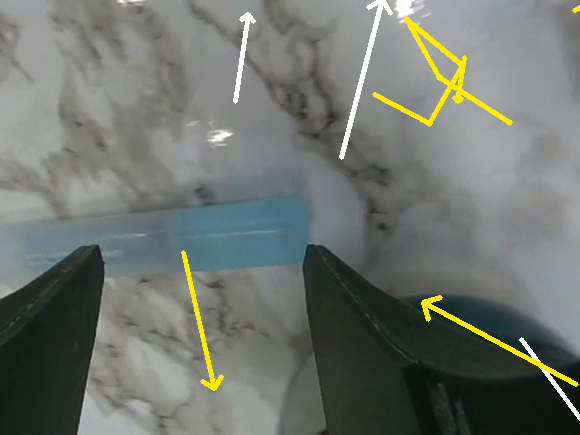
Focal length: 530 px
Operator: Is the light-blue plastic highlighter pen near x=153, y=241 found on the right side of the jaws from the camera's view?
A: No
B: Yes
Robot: A
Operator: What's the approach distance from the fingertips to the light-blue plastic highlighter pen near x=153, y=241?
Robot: 20 mm
